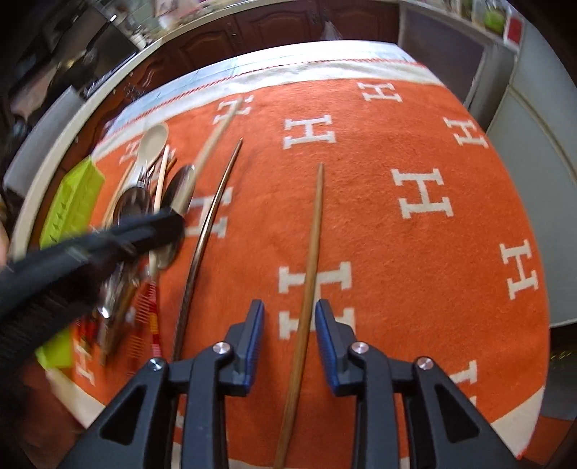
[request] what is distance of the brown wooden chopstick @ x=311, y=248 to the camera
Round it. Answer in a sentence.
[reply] The camera depth at the brown wooden chopstick @ x=311, y=248 is 0.14 meters.
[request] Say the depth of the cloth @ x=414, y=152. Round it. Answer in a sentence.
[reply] The range from the camera to the cloth @ x=414, y=152 is 0.15 meters.
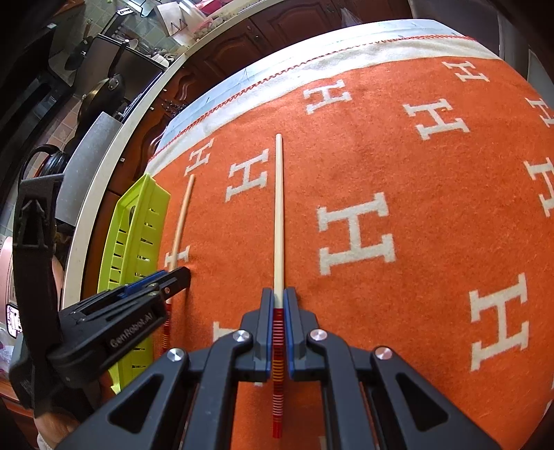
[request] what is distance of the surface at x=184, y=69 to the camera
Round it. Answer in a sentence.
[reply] The camera depth at the surface at x=184, y=69 is 0.65 meters.
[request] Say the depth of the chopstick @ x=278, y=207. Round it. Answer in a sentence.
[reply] The range from the camera to the chopstick @ x=278, y=207 is 0.15 meters.
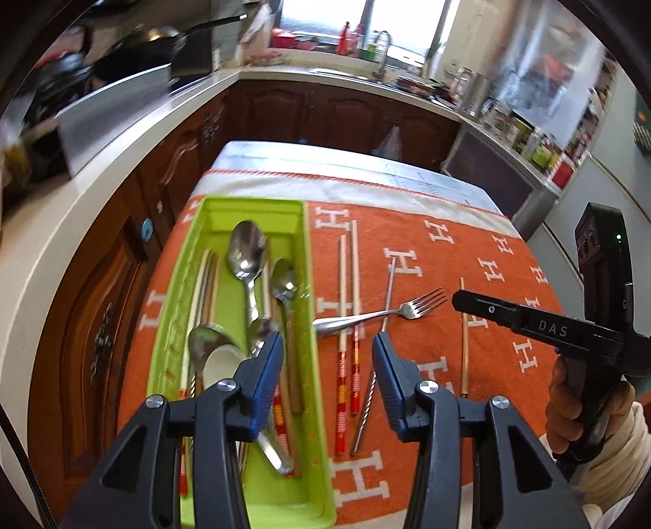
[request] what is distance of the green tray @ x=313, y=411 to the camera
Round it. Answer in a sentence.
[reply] The camera depth at the green tray @ x=313, y=411 is 0.14 meters.
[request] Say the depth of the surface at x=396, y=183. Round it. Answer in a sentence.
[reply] The range from the camera to the surface at x=396, y=183 is 0.44 meters.
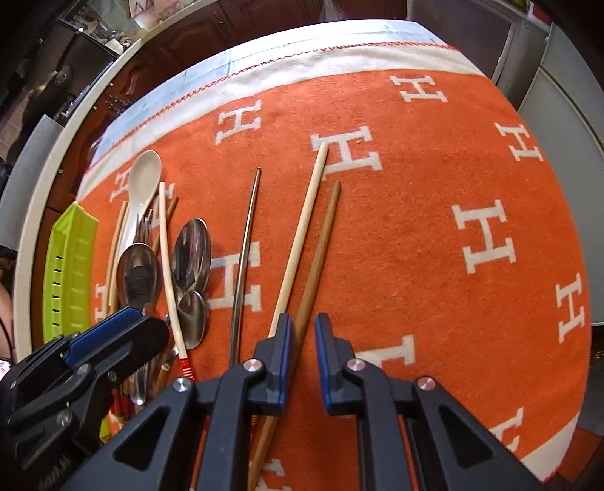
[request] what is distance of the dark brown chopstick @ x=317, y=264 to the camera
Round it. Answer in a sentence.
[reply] The camera depth at the dark brown chopstick @ x=317, y=264 is 0.13 meters.
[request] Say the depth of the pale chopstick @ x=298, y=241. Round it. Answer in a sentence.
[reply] The range from the camera to the pale chopstick @ x=298, y=241 is 0.14 meters.
